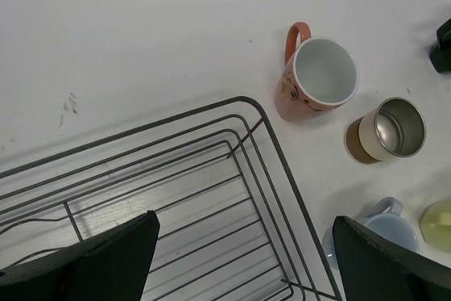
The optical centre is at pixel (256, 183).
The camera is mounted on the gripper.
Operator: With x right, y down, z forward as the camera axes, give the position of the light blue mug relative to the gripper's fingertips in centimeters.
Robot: (15.5, 2.5, 22.0)
